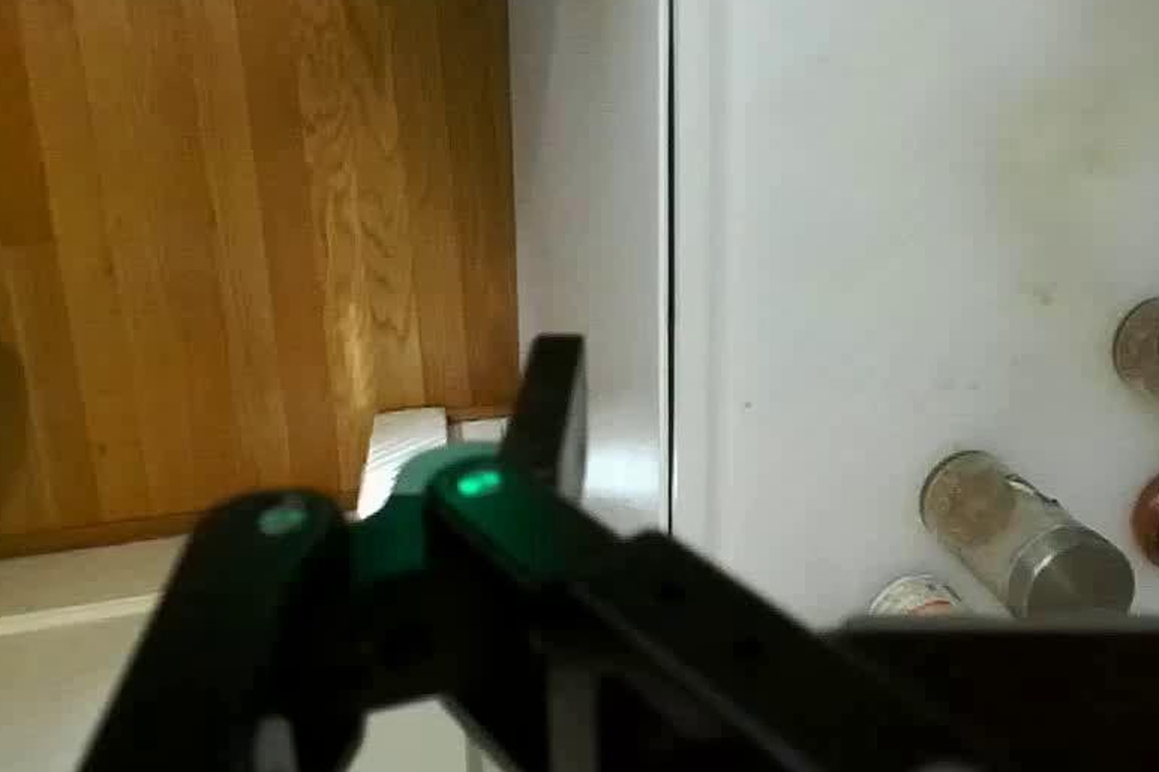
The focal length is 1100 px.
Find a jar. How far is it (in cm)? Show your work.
Pixel: (1030, 552)
Endpoints: (991, 590), (1058, 503)
Span in the image = sqrt((1058 - 991)^2 + (590 - 503)^2) = 110 px
True span: about 4.4 cm
Distance from the camera = focal length * true span / span in the image = 1100 * 4.4 / 110 = 44.0 cm
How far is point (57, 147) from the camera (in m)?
1.58
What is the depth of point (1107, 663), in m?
0.09
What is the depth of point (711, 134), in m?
0.43
